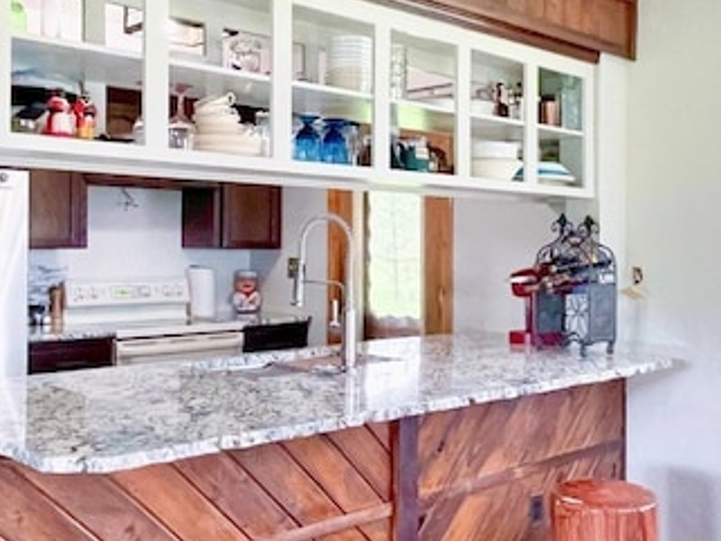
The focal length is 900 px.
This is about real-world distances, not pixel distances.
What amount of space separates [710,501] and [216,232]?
3321 mm

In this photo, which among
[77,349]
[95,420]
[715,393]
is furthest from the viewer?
[77,349]

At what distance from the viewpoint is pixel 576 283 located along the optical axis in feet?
11.7

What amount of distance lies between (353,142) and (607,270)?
49.4 inches

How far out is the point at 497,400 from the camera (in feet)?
9.70

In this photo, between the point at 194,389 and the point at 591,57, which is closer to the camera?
the point at 194,389

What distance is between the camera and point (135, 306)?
5.55m

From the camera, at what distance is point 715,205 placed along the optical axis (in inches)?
140

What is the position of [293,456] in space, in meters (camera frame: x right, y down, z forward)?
(-0.19, 0.53, 2.59)

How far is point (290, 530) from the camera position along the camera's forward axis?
8.48 feet

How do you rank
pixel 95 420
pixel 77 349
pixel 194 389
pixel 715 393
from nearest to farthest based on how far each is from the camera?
pixel 95 420
pixel 194 389
pixel 715 393
pixel 77 349

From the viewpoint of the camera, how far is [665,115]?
374 cm

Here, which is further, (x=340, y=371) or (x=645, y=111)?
(x=645, y=111)

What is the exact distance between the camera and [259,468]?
2.51 metres

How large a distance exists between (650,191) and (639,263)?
1.02 ft

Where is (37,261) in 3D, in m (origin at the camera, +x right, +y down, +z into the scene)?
(-1.81, -0.05, 5.14)

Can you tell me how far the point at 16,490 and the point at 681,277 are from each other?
8.75 feet

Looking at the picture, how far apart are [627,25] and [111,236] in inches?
127

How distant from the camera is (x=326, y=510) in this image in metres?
2.67

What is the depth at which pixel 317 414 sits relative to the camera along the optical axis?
236 centimetres

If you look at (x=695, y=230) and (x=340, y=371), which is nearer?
(x=340, y=371)

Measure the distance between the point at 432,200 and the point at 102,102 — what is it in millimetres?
2537

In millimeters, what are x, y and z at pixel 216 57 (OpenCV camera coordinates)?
(-415, -619, 2613)
